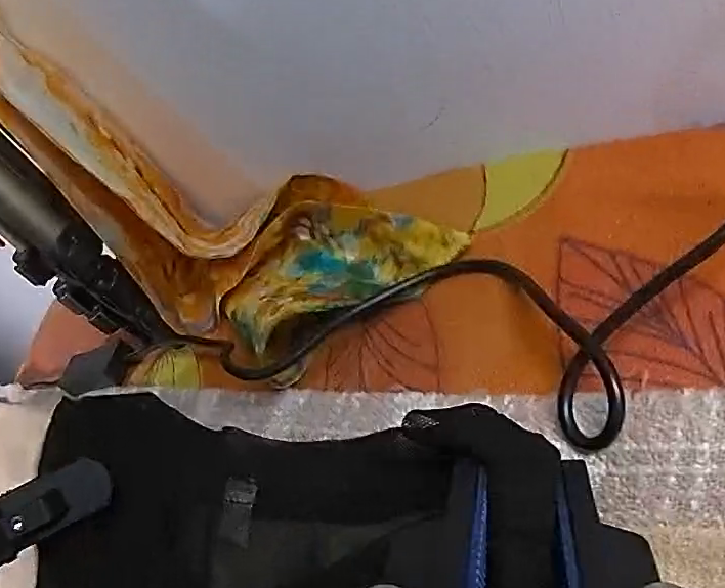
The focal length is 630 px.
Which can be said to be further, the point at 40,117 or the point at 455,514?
the point at 40,117

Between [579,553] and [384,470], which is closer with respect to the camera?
[579,553]

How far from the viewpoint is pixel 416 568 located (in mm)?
84

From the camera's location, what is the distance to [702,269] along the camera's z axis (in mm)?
127

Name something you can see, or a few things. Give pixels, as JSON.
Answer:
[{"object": "garment", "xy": [299, 522]}]

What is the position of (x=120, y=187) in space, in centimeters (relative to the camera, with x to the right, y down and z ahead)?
(-8.5, -3.7, 20.7)

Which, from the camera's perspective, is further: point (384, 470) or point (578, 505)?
point (384, 470)

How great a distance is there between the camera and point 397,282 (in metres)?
0.186

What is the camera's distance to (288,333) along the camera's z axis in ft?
0.675

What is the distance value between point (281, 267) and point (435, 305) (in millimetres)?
61

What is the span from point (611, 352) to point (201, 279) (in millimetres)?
155

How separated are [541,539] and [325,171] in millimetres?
175

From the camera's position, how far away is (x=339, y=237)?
0.204 meters

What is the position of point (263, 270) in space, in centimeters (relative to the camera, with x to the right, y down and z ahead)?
(-3.4, -0.8, 21.7)

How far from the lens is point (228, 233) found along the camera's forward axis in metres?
0.223

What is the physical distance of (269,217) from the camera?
225 millimetres

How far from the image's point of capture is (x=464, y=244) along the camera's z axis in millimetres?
183

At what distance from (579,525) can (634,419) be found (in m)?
0.040
